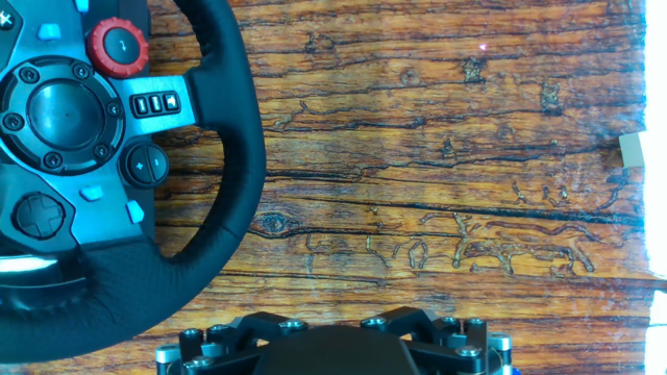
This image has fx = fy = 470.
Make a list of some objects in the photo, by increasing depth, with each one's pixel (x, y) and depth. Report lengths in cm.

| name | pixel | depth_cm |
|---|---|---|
| black racing steering wheel | [131, 289] | 28.9 |
| small grey block | [631, 145] | 43.5 |

